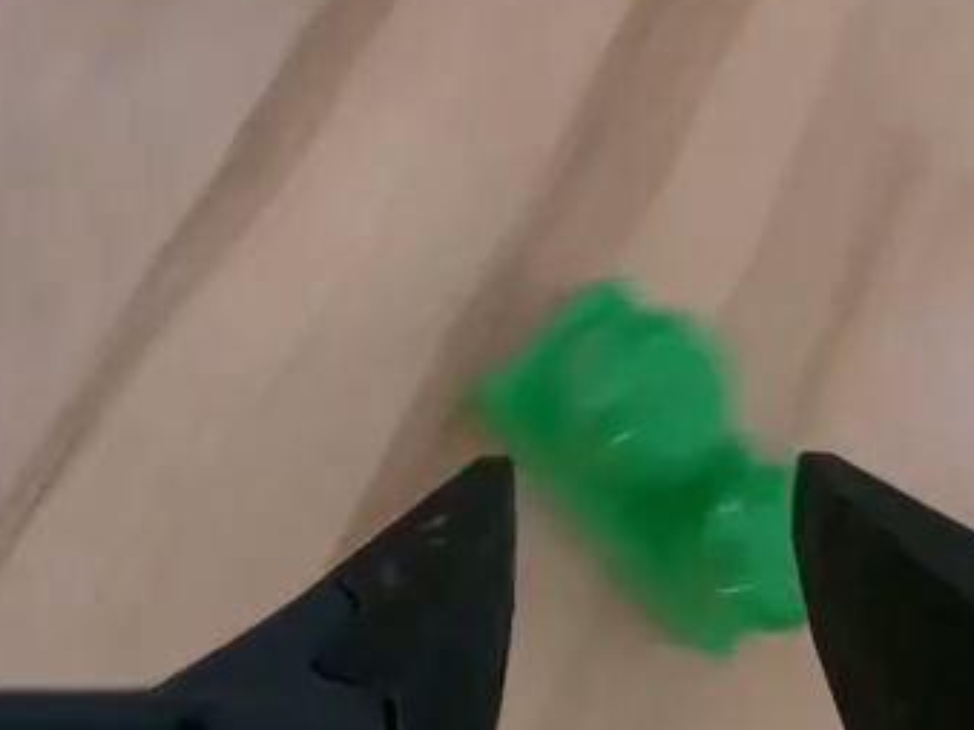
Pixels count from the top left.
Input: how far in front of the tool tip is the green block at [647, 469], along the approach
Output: Around 3.4 cm
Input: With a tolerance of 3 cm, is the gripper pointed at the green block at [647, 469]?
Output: Yes
